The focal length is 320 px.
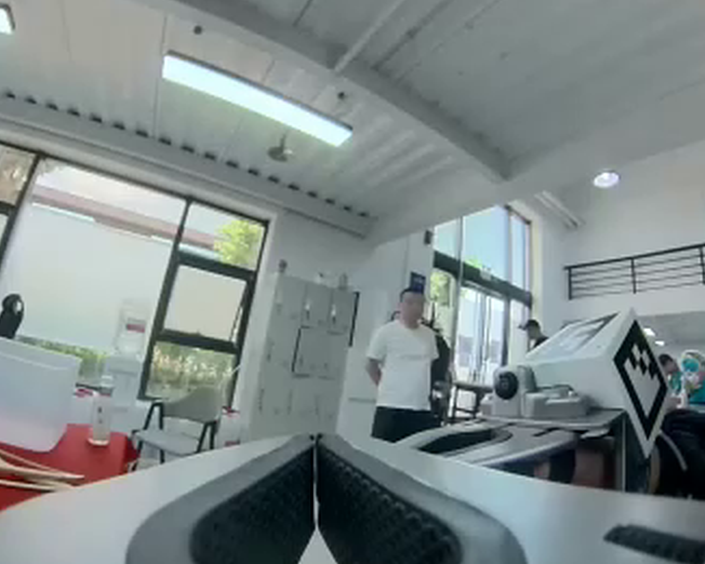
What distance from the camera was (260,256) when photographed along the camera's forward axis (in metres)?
3.267

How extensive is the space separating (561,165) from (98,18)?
12.510 ft

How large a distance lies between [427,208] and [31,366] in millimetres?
3139

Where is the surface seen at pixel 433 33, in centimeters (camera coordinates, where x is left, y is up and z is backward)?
(-54.2, 156.0, -172.6)

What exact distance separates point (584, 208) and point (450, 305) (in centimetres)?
268.7

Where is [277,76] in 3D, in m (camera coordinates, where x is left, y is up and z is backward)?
(0.526, 1.513, -2.088)

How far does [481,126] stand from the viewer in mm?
2476

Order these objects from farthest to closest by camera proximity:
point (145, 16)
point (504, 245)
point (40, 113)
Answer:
point (504, 245) → point (40, 113) → point (145, 16)

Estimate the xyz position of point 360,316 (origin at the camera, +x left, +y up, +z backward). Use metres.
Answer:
(-0.078, -0.347, -3.234)

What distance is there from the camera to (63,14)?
1.387 m

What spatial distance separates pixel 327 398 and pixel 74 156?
3318mm

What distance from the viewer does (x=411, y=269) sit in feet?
11.736

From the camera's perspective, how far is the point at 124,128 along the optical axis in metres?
2.426

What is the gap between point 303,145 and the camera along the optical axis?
2.840 meters

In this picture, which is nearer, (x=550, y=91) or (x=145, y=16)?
(x=145, y=16)

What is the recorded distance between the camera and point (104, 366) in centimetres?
228.1

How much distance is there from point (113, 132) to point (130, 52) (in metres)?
0.789

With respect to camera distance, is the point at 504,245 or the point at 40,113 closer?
the point at 40,113

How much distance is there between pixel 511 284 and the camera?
4483 mm

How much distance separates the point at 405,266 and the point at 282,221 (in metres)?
1.409

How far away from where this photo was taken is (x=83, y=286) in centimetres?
228.5

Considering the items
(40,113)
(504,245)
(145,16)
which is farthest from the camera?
(504,245)

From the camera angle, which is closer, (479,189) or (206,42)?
(206,42)
